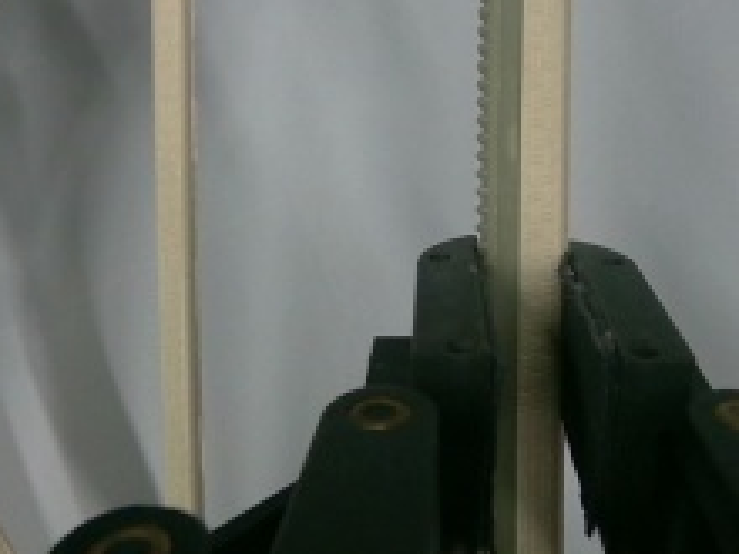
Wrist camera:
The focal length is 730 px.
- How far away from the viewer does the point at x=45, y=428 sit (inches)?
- around 6.8 inches
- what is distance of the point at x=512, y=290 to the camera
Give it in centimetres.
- around 8.3 centimetres
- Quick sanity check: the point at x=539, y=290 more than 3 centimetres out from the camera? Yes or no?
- yes
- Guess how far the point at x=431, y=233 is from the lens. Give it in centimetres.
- around 15.1 centimetres
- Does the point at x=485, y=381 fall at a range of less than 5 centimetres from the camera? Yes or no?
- no
